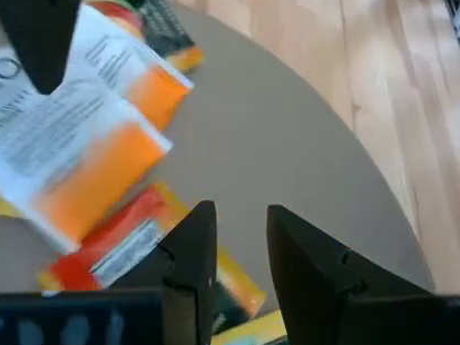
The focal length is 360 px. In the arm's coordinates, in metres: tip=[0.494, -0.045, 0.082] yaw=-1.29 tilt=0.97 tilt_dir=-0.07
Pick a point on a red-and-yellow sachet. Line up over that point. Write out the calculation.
Red-and-yellow sachet: pixel (116, 247)
Going straight down, the gripper lands at: (176, 263)
Offset right in the picture ≈ -0.027 m
Offset up in the picture ≈ 0.003 m
Picture right, in the arm's axes = (cos(yaw), sin(yaw)) = (cos(-1.29), sin(-1.29)) = (0.277, -0.961)
Picture up, in the arm's axes = (-sin(yaw), cos(yaw)) = (0.961, 0.277)
Move = offset right × picture right + offset up × picture up = -0.027 × (0.277, -0.961) + 0.003 × (0.961, 0.277) = (-0.005, 0.027) m
Target = tip + move = (0.494, -0.045) + (-0.005, 0.027) = (0.489, -0.018) m
Distance to move = √((-0.005)² + 0.027²) = 0.027 m
Lined up before moving (within 0.02 m)? 0.027 ≥ 0.02, so no
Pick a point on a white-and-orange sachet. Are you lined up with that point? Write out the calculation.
White-and-orange sachet: pixel (43, 141)
Going straight down, the gripper lands at: (176, 263)
Offset right in the picture ≈ -0.063 m
Offset up in the picture ≈ 0.041 m
Picture right, in the arm's axes = (cos(yaw), sin(yaw)) = (cos(-1.29), sin(-1.29)) = (0.277, -0.961)
Picture up, in the arm's axes = (-sin(yaw), cos(yaw)) = (0.961, 0.277)
Move = offset right × picture right + offset up × picture up = -0.063 × (0.277, -0.961) + 0.041 × (0.961, 0.277) = (0.022, 0.072) m
Target = tip + move = (0.494, -0.045) + (0.022, 0.072) = (0.516, 0.027) m
Distance to move = √(0.022² + 0.072²) = 0.075 m
Lined up (within 0.02 m)? 0.075 ≥ 0.02, so no
